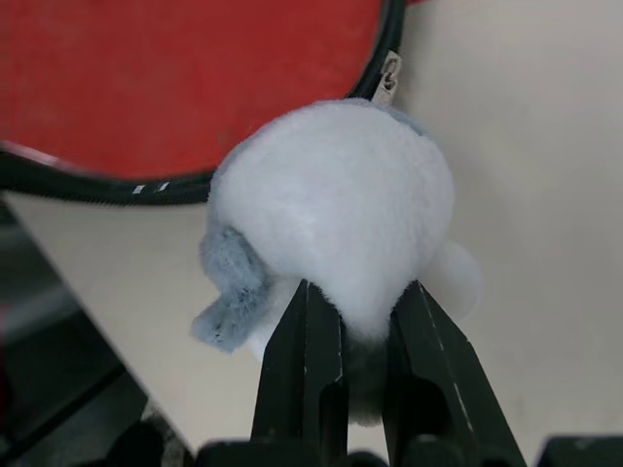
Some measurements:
The distance between the camera and the fluffy white-and-grey pom-pom near [336, 205] comes out to 73 millimeters.
In camera coordinates, the spot at [401, 169] has a depth of 77 millimeters.
From where the picture was taken, the spot at [233, 233] is about 89 millimeters away.
From where the picture was taken, the spot at [251, 239] is about 85 millimeters away.
From the lens, the spot at [274, 389] is about 61 millimeters away.
From the viewpoint of this photo, the spot at [382, 255] is 71 millimeters away.
